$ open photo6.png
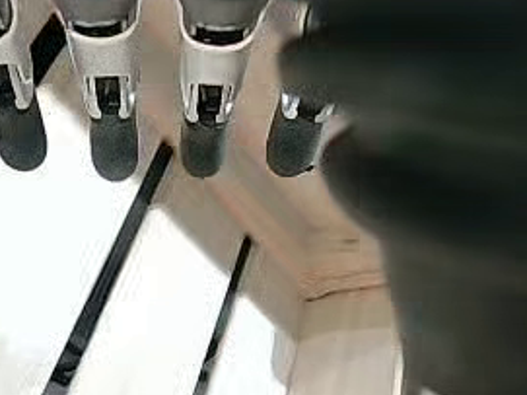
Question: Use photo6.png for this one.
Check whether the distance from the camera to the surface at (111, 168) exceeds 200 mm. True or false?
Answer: false

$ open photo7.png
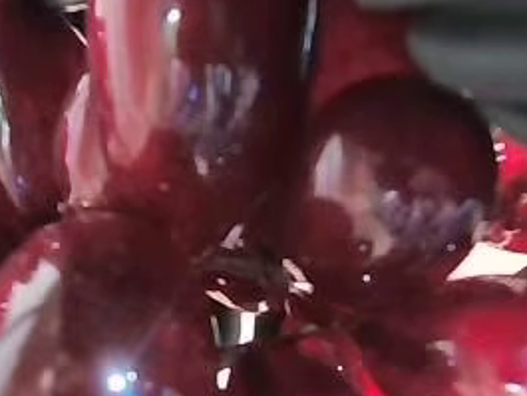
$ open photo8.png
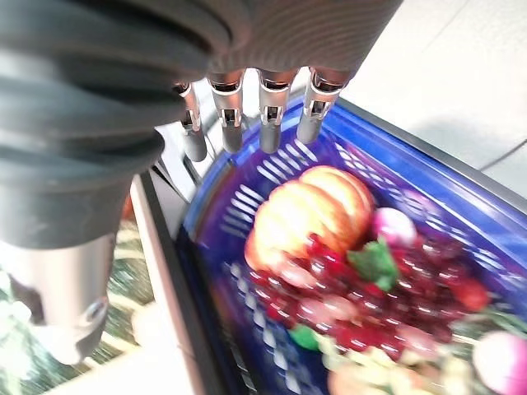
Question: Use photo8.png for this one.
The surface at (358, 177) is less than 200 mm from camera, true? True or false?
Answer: false

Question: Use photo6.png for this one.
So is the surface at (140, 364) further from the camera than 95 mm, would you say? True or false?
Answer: true

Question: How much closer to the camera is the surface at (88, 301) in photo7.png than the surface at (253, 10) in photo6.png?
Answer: 70 mm

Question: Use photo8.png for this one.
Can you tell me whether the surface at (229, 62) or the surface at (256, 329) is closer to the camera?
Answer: the surface at (229, 62)

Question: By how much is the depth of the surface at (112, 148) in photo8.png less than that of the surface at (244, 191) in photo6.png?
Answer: 259 mm

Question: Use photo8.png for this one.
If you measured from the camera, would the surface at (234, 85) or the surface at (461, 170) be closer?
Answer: the surface at (234, 85)

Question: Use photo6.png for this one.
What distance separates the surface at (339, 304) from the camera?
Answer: about 342 mm

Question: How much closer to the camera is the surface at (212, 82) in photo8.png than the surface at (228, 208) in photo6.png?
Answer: 177 mm

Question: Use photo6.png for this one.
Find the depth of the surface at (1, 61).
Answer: about 131 mm

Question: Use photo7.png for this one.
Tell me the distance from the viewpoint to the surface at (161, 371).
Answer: about 54 mm

